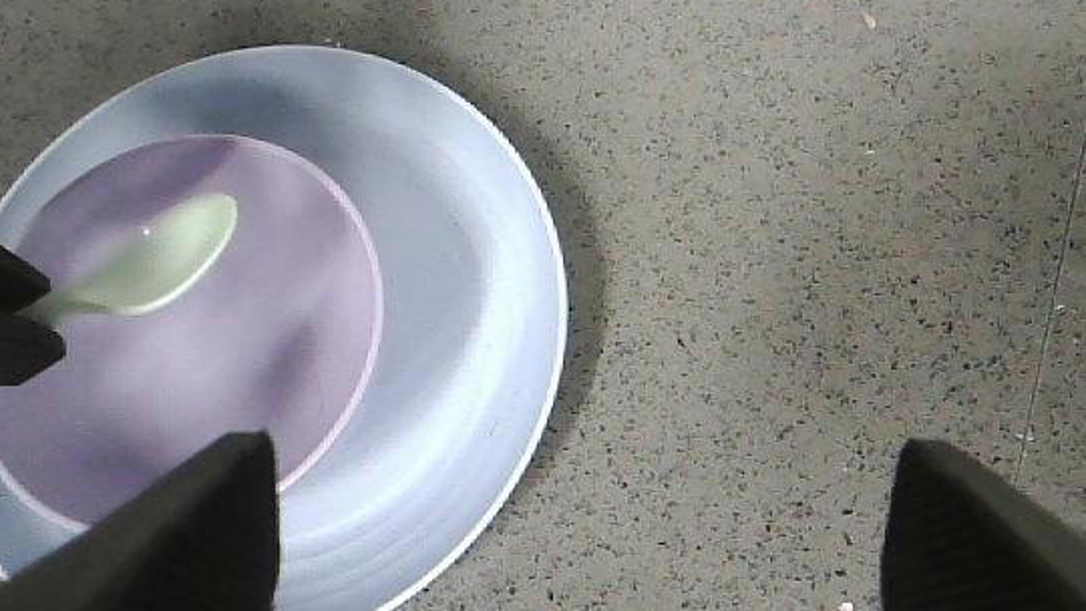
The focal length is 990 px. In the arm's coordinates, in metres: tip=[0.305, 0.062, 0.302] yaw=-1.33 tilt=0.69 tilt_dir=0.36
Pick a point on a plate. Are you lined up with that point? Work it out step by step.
Plate: at (477, 292)
Spot straight below the gripper: (643, 560)
Offset right in the picture ≈ -0.062 m
Offset up in the picture ≈ 0.096 m
Picture right, in the arm's axes = (cos(yaw), sin(yaw)) = (cos(-1.33), sin(-1.33)) = (0.238, -0.971)
Picture up, in the arm's axes = (-sin(yaw), cos(yaw)) = (0.971, 0.238)
Move = offset right · picture right + offset up · picture up = -0.062 · (0.238, -0.971) + 0.096 · (0.971, 0.238) = (0.078, 0.083) m
New position = tip + move = (0.305, 0.062) + (0.078, 0.083) = (0.383, 0.145) m
Distance to move = √(0.078² + 0.083²) = 0.114 m
Lined up (within 0.02 m)? 0.114 ≥ 0.02, so no
